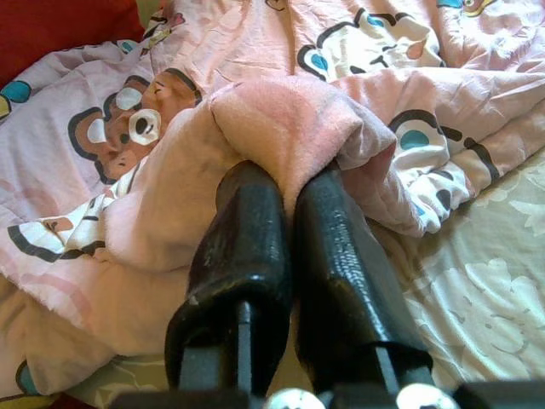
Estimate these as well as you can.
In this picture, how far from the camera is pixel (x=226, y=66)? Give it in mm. 479 millimetres
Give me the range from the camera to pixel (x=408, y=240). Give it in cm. 31.8 centimetres
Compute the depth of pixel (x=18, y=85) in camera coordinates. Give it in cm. 46.9 centimetres
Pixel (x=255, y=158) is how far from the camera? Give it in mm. 80 millimetres
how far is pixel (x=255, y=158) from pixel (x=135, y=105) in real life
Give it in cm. 44.9 centimetres
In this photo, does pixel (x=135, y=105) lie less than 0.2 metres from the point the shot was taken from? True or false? false
